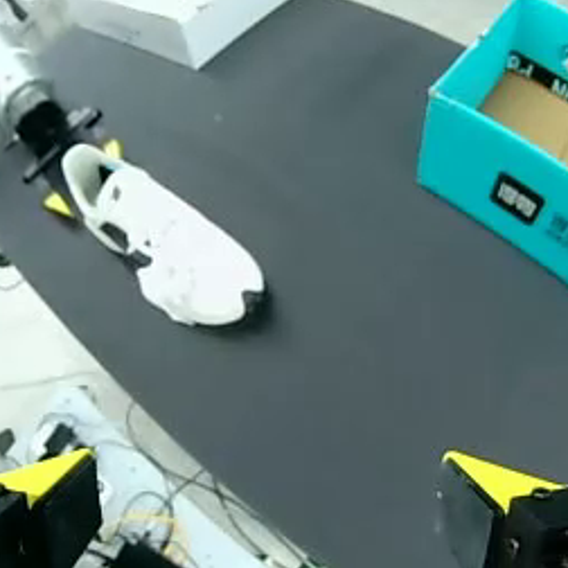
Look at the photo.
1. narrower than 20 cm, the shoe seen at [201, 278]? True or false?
true
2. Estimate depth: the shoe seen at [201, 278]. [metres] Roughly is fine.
The camera is 0.48 m from the shoe seen at [201, 278].
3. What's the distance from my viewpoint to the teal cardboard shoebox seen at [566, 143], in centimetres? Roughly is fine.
Roughly 55 cm from the viewpoint.
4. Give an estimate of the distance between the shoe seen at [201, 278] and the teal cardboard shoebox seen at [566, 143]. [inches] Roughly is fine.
That's roughly 21 in.
